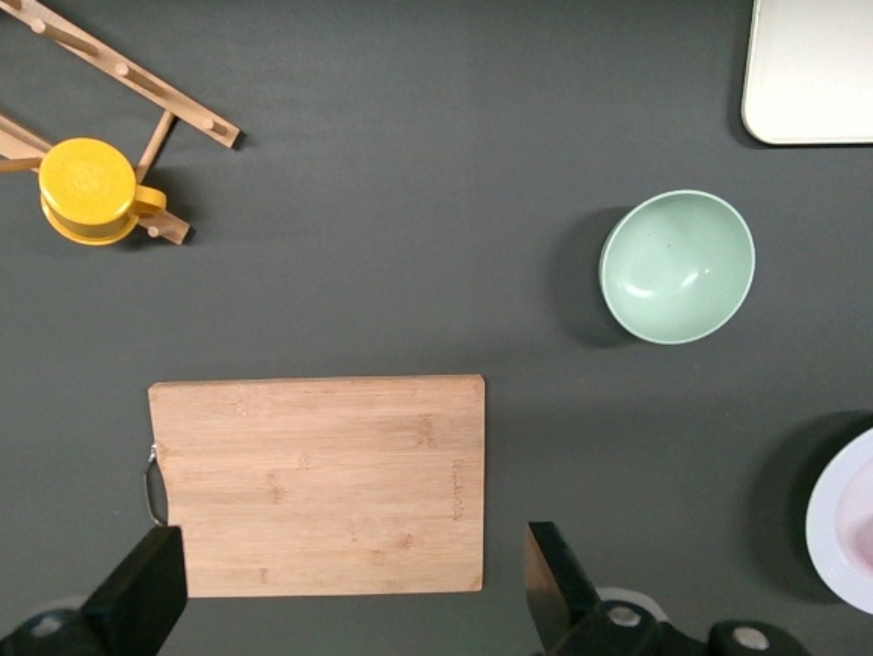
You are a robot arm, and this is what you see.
[request] In a list sorted by increasing x-coordinate, would an object exactly at the image centre come after or before the pale green bowl seen at (680, 257)?
[reply] Before
[request] To move the pale green bowl seen at (680, 257) closer to the middle of the picture, which way would it have to go, left or right?
[reply] Left
